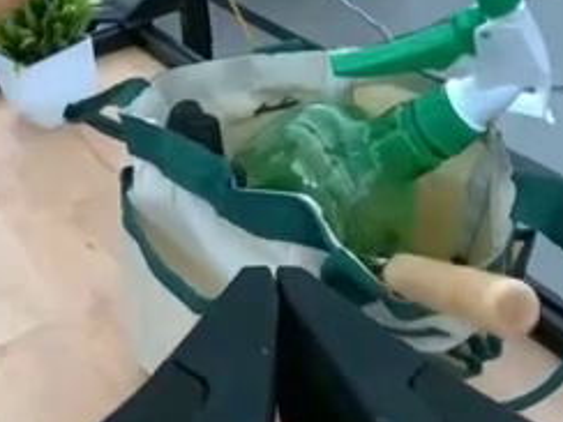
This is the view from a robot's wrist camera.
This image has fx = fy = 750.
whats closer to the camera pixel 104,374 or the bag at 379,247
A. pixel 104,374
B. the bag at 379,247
B
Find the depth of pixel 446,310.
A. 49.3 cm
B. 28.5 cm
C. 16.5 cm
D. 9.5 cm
B
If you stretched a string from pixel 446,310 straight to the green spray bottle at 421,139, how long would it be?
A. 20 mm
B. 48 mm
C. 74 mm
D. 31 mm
C
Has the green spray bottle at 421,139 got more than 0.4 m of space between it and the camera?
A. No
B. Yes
A
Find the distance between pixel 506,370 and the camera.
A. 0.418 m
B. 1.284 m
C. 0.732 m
A
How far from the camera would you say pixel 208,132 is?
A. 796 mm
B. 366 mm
B
